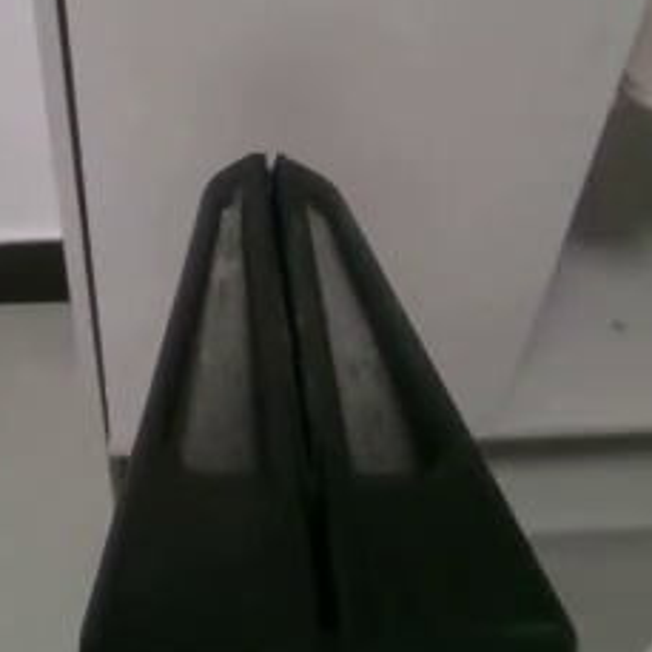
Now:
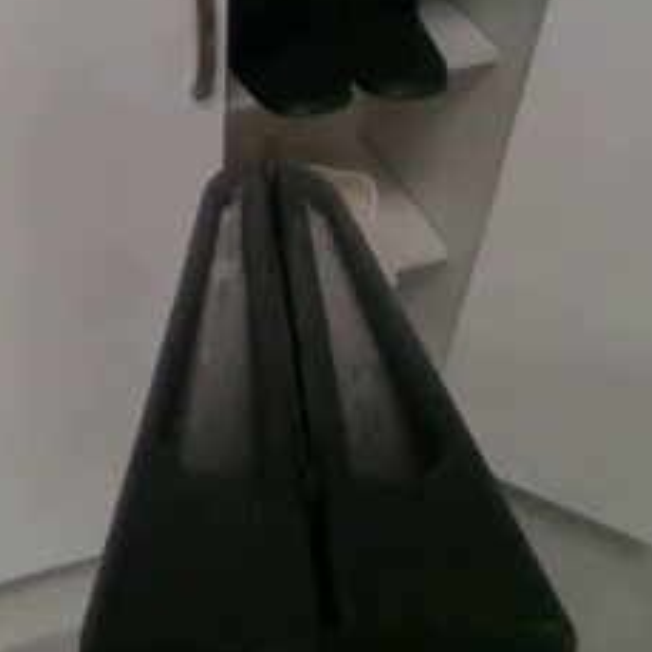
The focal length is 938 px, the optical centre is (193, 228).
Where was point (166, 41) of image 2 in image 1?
out of view
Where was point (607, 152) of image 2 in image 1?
out of view
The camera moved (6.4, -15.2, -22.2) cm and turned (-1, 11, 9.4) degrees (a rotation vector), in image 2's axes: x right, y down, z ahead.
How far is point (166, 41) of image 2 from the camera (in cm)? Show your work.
In image 1: out of view, so can't triangulate
Depth by eye ≈ 43.6 cm
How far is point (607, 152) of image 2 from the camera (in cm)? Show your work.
In image 1: out of view, so can't triangulate
Depth by eye ≈ 55.3 cm
